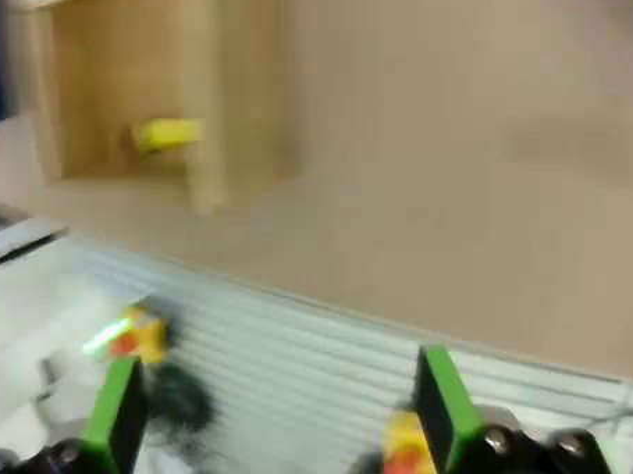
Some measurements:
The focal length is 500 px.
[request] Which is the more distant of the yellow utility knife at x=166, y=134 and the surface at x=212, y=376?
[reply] the surface at x=212, y=376
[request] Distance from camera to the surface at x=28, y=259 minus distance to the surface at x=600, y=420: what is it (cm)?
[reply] 57.9 centimetres
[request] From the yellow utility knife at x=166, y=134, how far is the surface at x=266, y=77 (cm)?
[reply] 13.0 centimetres
